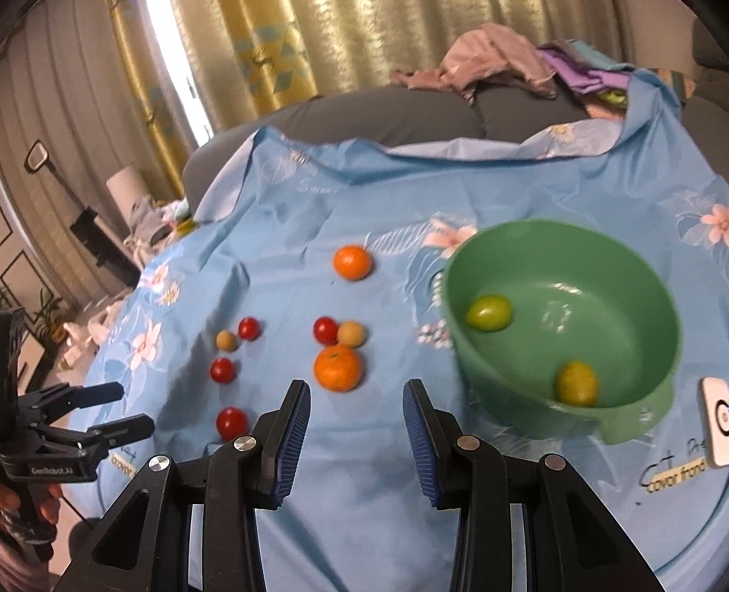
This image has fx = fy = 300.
In this photo, of the surface at (x=104, y=263) and the surface at (x=522, y=152), the more distant one is the surface at (x=104, y=263).
The camera is separated from the surface at (x=353, y=238) by 15.3 inches.
Of the surface at (x=529, y=348) and the surface at (x=369, y=547), the camera is closer to the surface at (x=369, y=547).
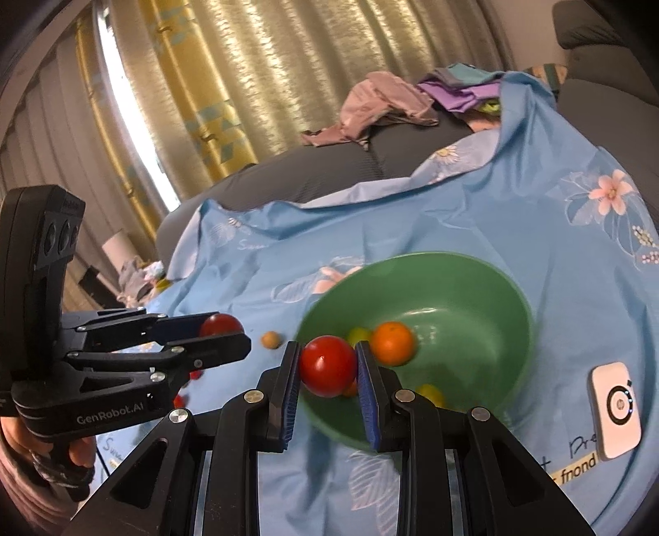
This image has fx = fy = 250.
In this photo, of the surface at (x=290, y=413) and the surface at (x=482, y=309), the more distant one is the surface at (x=482, y=309).
The camera is separated from the surface at (x=439, y=376) by 8.5 inches.
Of the surface at (x=267, y=419) and the surface at (x=129, y=274), the camera is closer to the surface at (x=267, y=419).
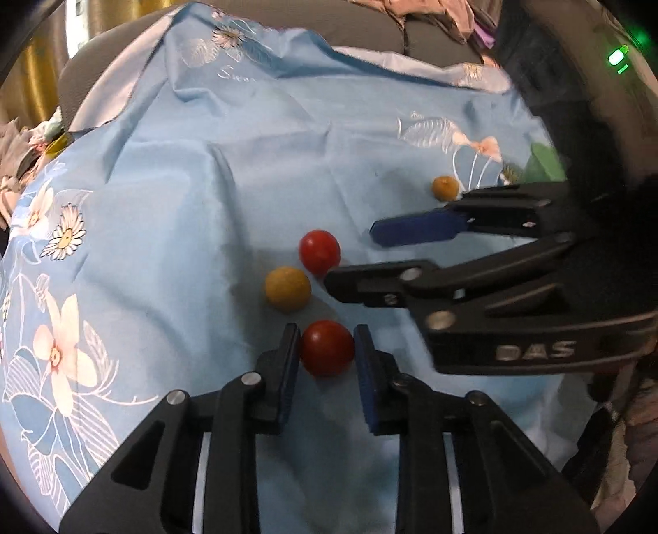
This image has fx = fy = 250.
In this photo, of the surface at (x=423, y=159) and the surface at (x=397, y=390), the more distant one is the surface at (x=423, y=159).
The camera is separated from the surface at (x=440, y=403) by 2.7 inches.
Of the surface at (x=126, y=343) and the surface at (x=255, y=82), the camera is closer to the surface at (x=126, y=343).
